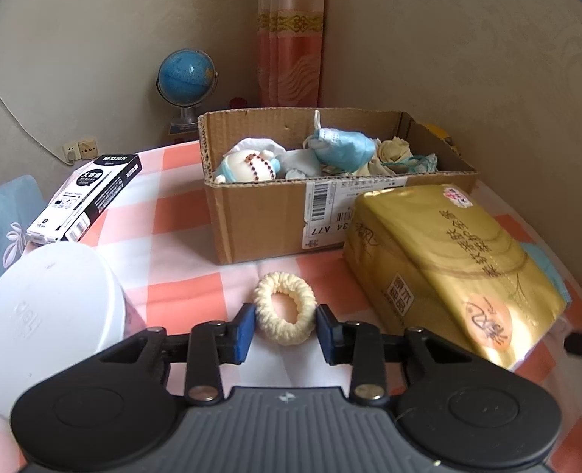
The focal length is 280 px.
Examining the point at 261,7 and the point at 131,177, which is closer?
the point at 131,177

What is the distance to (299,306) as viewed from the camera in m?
0.155

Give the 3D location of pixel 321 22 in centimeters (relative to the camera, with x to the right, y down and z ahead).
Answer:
(8.7, -60.0, 62.0)

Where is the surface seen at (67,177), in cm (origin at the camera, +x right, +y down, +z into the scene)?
(-102.4, -28.0, 97.3)

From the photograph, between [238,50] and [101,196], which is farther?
[238,50]

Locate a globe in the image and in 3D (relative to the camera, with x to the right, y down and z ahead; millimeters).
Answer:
[187, 80], at (-336, -515, 780)

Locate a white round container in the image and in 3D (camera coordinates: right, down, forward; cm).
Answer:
[51, 315], at (-10.2, 3.3, 8.4)

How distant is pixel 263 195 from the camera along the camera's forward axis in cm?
16.2

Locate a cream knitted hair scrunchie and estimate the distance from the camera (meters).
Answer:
[285, 315], 0.159 meters

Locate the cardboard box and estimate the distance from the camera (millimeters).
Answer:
(266, 220), 177 millimeters

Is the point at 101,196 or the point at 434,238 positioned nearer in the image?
the point at 434,238

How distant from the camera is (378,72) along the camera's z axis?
504 mm

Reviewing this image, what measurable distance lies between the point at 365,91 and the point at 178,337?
2.088 ft

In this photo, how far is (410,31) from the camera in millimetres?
375

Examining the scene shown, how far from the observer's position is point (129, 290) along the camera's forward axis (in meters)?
0.179

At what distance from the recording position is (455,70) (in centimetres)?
32.2

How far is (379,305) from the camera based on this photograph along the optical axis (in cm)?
16.5

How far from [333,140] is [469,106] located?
11.27 inches

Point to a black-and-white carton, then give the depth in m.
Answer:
[85,195], 0.234 m

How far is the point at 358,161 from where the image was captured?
0.714 ft

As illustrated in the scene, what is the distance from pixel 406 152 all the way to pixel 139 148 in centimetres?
113.6

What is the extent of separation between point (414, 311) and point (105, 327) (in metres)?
0.142
